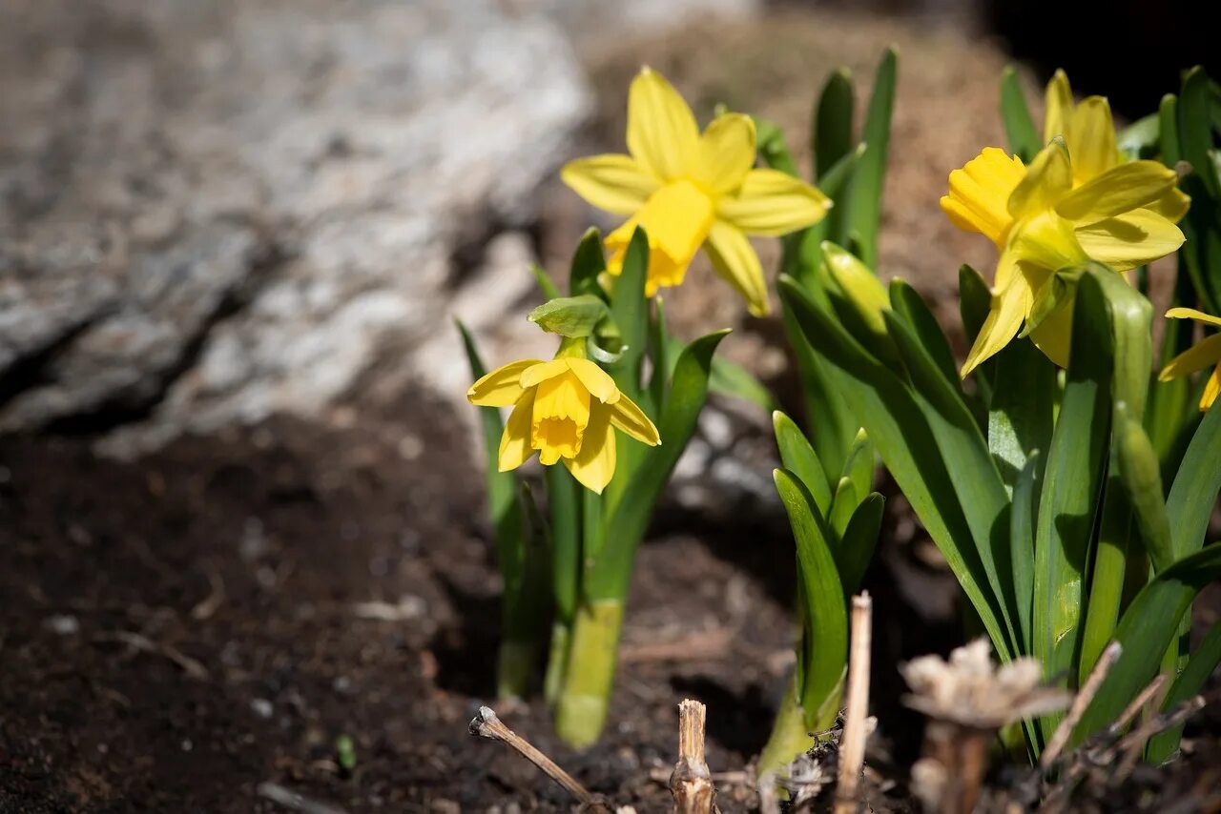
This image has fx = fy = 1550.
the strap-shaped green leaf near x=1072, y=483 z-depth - 14.4 in
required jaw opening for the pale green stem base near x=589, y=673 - 0.5 in
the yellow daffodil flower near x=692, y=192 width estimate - 2.2 in
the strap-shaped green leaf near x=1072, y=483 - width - 0.5 in
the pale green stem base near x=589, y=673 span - 1.7 in
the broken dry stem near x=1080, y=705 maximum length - 1.2 in
